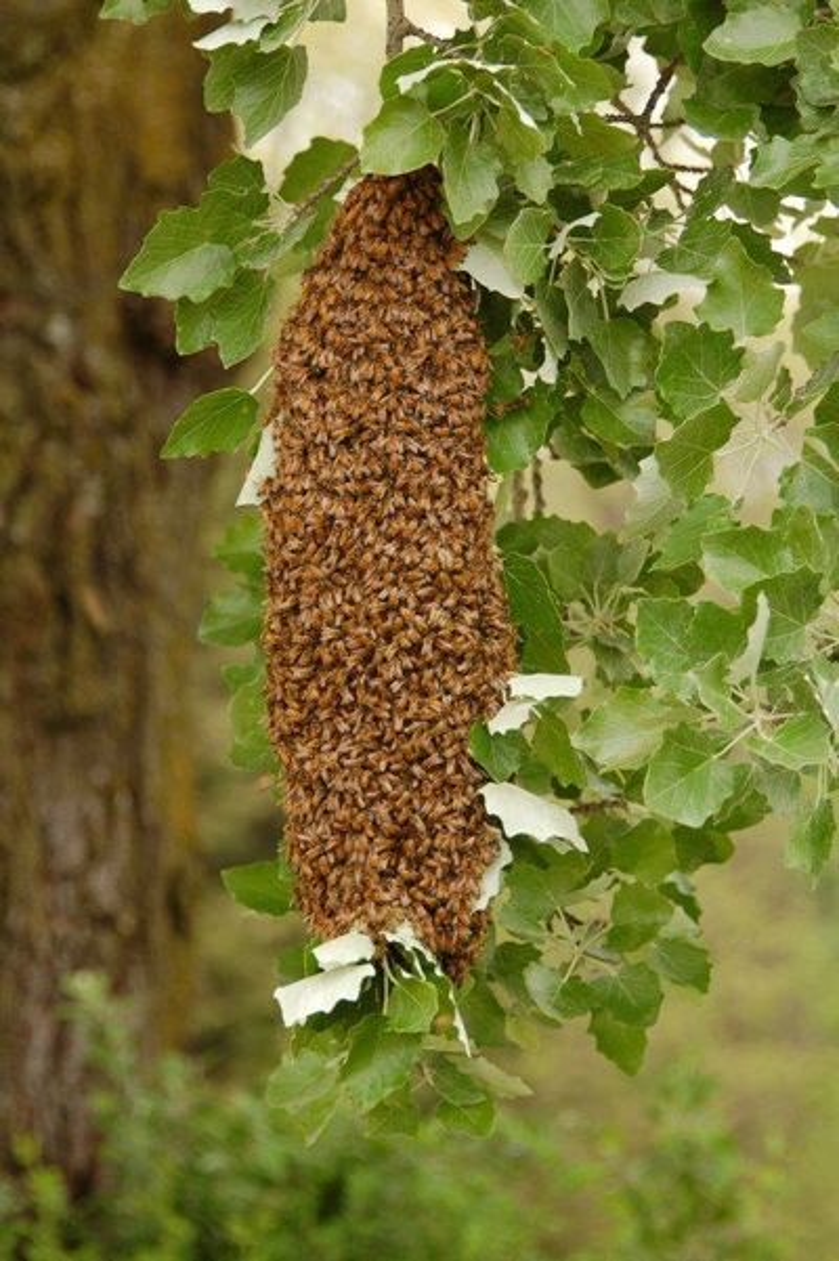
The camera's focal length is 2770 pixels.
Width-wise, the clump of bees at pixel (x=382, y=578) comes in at 13 centimeters.
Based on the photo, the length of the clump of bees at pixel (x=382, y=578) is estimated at 44 centimeters.
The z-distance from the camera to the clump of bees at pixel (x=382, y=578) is 163 centimeters.
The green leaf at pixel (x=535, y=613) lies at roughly 172 centimeters from the camera.
